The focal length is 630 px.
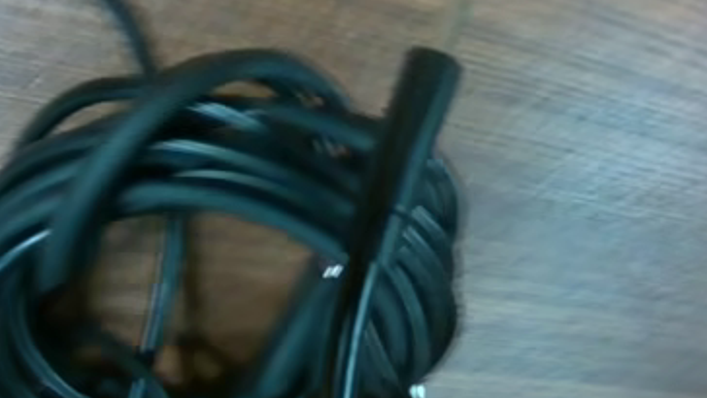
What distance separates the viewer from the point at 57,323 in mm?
120

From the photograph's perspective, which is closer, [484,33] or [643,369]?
[484,33]

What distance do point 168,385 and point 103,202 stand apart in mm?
47

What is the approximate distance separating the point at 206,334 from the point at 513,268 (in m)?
0.07

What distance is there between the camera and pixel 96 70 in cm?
11.3

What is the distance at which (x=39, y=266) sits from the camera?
0.356ft

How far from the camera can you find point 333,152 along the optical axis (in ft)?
0.39

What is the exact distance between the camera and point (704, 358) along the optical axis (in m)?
0.17

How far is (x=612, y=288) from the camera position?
0.517 ft

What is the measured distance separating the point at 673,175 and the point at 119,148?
126mm

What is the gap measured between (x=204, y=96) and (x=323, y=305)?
46 millimetres

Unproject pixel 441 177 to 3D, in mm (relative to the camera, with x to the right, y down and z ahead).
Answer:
(18, -4, 127)

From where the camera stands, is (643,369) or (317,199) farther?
(643,369)

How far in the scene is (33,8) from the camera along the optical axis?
0.11m

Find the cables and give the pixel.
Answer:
[61, 218]

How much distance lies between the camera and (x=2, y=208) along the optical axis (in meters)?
0.11

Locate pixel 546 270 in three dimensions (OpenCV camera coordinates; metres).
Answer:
(0.046, 0.017, 0.151)

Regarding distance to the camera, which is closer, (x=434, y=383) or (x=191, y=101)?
(x=191, y=101)
